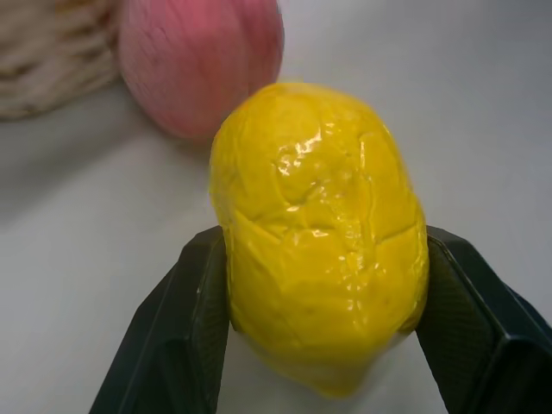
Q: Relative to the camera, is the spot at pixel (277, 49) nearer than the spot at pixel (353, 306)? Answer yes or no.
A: No.
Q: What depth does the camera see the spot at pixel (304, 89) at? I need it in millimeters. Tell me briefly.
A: The depth of the spot at pixel (304, 89) is 79 mm.
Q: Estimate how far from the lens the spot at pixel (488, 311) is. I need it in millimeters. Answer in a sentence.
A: The spot at pixel (488, 311) lies at roughly 61 mm from the camera.
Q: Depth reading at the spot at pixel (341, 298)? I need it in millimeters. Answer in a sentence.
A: The scene depth at the spot at pixel (341, 298) is 63 mm.
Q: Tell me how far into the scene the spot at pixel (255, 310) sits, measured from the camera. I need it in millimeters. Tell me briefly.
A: The spot at pixel (255, 310) sits 70 mm from the camera.
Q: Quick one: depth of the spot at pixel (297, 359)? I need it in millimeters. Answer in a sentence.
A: The range from the camera to the spot at pixel (297, 359) is 68 mm.
